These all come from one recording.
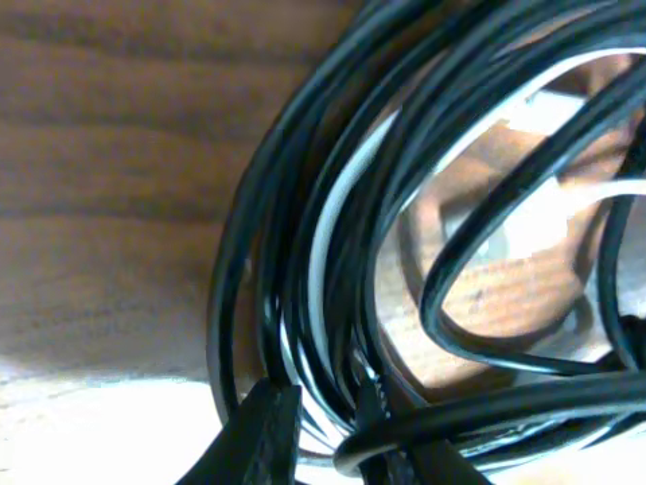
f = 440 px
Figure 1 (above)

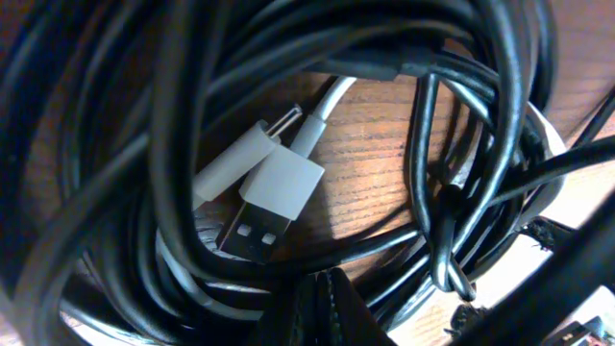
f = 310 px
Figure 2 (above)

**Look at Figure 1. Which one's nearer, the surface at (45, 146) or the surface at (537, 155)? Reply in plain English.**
Going with the surface at (45, 146).

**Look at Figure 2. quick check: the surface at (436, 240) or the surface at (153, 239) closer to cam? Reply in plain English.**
The surface at (153, 239) is closer.

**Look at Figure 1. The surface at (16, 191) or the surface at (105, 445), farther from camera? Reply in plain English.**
The surface at (105, 445) sits farther back.

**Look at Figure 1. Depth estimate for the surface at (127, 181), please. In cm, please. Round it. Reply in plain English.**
Estimated at 7 cm.

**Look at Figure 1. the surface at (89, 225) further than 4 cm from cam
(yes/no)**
Yes.

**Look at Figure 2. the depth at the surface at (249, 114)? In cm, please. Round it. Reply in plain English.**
Depth: 6 cm.

